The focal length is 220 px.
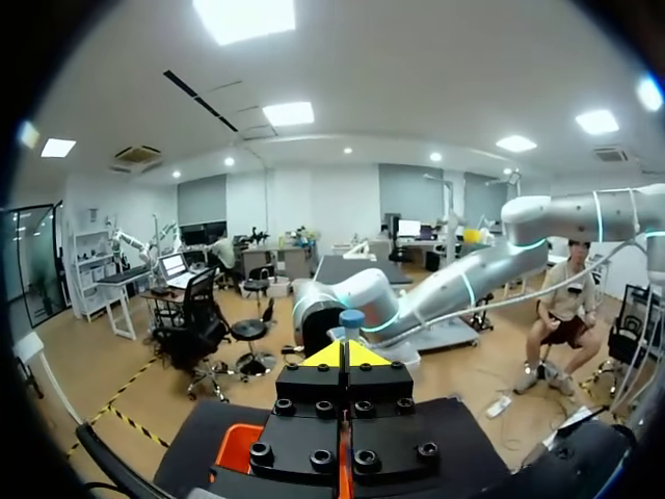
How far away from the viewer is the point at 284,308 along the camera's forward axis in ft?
9.874

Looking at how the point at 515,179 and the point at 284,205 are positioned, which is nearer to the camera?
the point at 515,179

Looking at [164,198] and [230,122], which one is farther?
[164,198]

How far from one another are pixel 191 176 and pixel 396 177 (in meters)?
4.989

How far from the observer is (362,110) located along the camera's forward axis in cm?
241.0

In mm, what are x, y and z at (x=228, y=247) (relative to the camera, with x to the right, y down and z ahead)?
(-2167, -229, 3772)

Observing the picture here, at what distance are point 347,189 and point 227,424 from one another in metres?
4.962

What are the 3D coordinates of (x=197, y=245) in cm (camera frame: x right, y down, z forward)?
(-343.4, -33.7, 441.9)

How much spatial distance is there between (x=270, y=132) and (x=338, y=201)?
91.62 inches

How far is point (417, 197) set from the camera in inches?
200.27

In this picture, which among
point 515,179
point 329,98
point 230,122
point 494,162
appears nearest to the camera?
point 329,98

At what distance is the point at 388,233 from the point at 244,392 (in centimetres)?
441.7

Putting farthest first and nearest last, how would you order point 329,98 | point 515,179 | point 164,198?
point 164,198, point 515,179, point 329,98

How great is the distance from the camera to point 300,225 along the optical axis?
481.0 cm

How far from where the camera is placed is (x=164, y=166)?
9.271 feet

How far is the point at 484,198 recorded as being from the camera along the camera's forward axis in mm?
5008

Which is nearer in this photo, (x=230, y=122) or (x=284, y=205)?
(x=230, y=122)

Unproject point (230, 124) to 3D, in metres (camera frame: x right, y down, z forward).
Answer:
(-1.550, -1.871, 2.322)

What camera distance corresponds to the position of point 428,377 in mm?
1485

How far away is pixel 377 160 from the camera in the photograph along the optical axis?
182.27 inches

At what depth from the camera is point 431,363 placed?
1.663 metres

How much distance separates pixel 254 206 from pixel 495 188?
6.492m

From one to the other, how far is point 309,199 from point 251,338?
3779 mm
